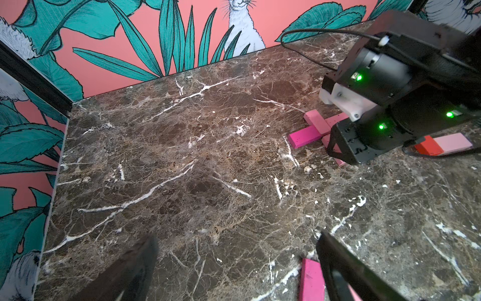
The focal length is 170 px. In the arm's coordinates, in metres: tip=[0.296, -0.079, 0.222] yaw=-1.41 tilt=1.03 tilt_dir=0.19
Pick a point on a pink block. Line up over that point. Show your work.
Pink block: at (308, 135)
Going straight down, the gripper lands at: (243, 253)
Error right in the image ~ 0.143 m
Error up in the image ~ 0.199 m
Image right, in the arm's axes = (cos(yaw), sin(yaw)) = (cos(-1.41), sin(-1.41)) = (0.160, -0.987)
Image up, in the arm's axes = (-sin(yaw), cos(yaw)) = (0.987, 0.160)
Move = error right * image right + error up * image up = 0.143 * (0.160, -0.987) + 0.199 * (0.987, 0.160) = (0.219, -0.109) m
New position = tip + move = (0.296, -0.079) + (0.219, -0.109) = (0.515, -0.188) m
Length of the move = sqrt(0.219**2 + (-0.109)**2) = 0.245 m
Lined up before the move (within 0.02 m)? 0.245 >= 0.02, so no
